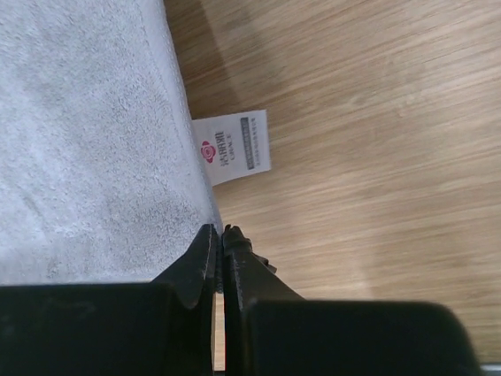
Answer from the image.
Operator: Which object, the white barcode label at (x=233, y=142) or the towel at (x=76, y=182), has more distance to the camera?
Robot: the towel
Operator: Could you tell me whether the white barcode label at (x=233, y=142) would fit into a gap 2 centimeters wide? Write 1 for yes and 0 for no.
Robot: 0
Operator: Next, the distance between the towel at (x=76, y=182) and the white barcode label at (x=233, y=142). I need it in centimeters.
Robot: 10 centimeters
